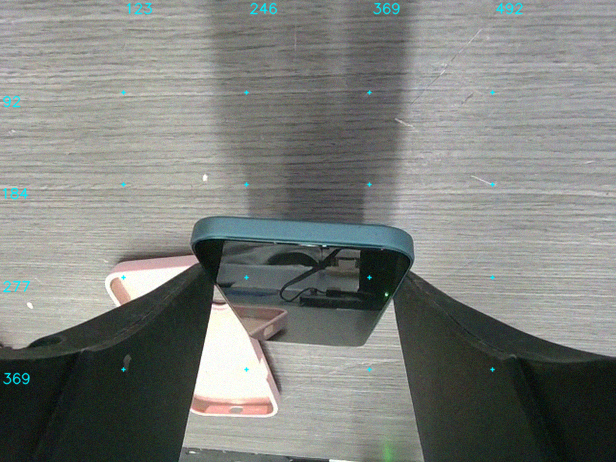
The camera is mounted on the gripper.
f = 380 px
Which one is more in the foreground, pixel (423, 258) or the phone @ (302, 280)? the phone @ (302, 280)
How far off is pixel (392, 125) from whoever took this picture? around 16.0cm
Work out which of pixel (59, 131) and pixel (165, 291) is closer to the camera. pixel (165, 291)
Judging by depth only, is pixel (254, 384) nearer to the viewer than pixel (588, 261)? no
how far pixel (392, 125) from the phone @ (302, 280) around 7.7cm
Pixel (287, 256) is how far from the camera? around 12.3cm
